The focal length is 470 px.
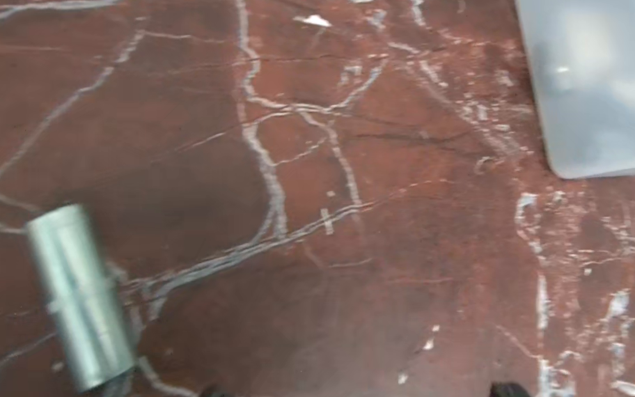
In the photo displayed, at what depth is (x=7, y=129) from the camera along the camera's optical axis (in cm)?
15.8

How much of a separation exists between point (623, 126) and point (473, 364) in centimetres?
10.5

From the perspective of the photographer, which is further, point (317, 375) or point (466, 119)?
point (466, 119)

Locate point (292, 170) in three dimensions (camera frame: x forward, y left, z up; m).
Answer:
(0.181, 0.008, 0.011)

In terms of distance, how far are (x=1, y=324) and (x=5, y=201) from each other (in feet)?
0.11

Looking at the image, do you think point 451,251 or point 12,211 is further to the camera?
point 451,251

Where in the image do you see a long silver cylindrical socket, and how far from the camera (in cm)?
[80, 294], 14.4 cm

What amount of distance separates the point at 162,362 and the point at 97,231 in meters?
0.04

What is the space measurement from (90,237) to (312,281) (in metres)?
0.07

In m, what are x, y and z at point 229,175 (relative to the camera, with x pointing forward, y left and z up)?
(0.174, 0.031, 0.009)

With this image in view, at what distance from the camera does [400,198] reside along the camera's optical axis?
192mm

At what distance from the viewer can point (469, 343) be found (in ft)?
0.62

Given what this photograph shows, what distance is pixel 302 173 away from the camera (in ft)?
0.60

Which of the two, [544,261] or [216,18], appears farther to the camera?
[544,261]

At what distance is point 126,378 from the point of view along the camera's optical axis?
6.18 inches

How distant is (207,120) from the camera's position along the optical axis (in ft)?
0.57

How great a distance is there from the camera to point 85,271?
0.477 ft

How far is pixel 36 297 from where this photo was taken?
15.4cm
